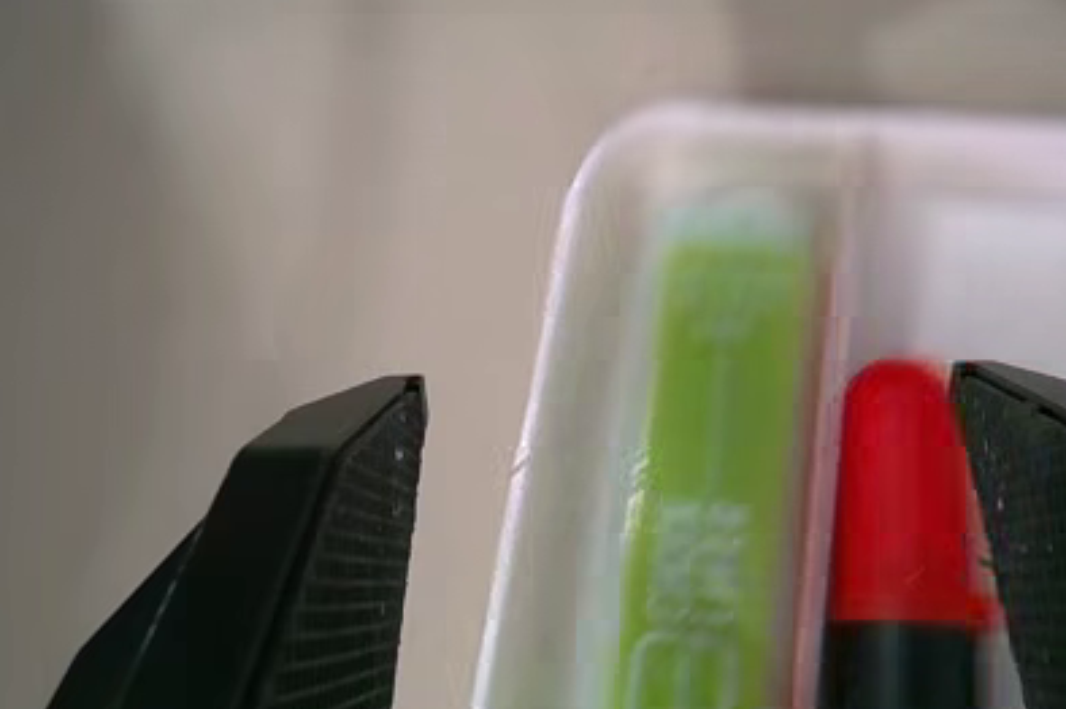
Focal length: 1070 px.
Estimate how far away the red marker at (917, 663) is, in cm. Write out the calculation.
Actual size ≈ 1.8 cm
Edges: (825, 665), (974, 663)
Size in pixels = √((974 - 825)² + (665 - 663)²) = 149 px
Distance from the camera = focal length × actual size / size in pixels = 1070 × 1.8 / 149 = 12.9 cm
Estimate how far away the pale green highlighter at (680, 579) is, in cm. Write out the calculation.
Actual size ≈ 2.3 cm
Edges: (606, 574), (789, 588)
Size in pixels = √((789 - 606)² + (588 - 574)²) = 184 px
Distance from the camera = focal length × actual size / size in pixels = 1070 × 2.3 / 184 = 13.4 cm
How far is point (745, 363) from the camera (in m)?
0.14
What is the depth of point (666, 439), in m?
0.14
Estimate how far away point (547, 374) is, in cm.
15.0
